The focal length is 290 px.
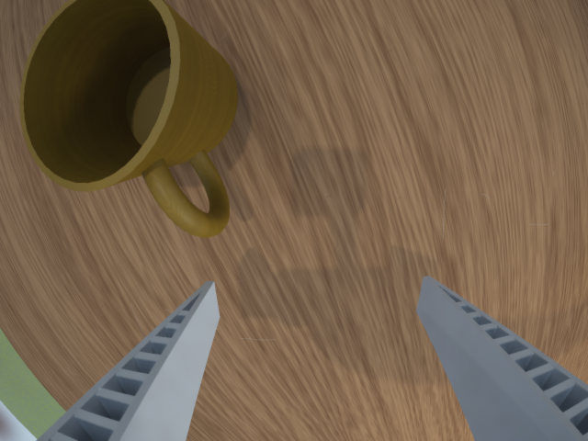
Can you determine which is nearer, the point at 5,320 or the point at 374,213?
the point at 374,213

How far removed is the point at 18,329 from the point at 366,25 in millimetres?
443

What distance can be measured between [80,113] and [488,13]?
25.1 cm

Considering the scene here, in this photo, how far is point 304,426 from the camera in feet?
0.765

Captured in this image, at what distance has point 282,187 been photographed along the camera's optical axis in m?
0.167

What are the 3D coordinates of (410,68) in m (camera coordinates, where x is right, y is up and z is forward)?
(0.068, 0.089, 0.145)

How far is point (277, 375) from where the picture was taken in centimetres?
21.0

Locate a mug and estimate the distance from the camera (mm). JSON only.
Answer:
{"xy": [119, 99], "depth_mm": 140}

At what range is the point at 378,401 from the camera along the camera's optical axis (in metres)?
0.222

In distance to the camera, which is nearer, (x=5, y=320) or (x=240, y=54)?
(x=240, y=54)

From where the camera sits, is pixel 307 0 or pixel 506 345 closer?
pixel 506 345

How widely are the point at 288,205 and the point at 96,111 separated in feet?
0.397

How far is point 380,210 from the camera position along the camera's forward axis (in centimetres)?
17.0

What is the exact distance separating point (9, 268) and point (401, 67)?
378 millimetres

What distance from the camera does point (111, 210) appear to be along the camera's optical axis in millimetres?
172

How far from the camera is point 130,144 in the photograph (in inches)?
5.69

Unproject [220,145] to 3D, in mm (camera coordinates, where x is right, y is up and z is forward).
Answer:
(-43, 43, 160)

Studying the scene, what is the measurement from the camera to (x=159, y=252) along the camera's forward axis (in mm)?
180
